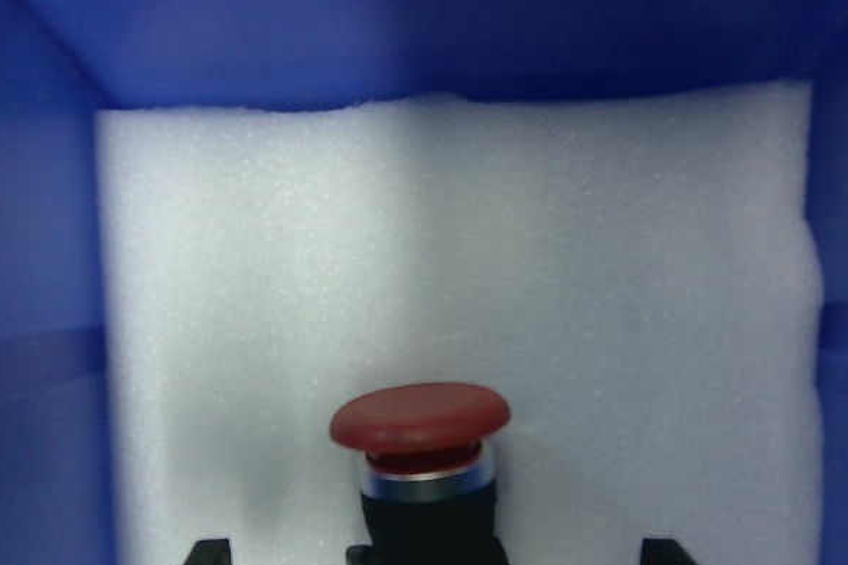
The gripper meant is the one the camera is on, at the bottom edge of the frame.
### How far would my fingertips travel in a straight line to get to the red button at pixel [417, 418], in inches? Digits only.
1.8

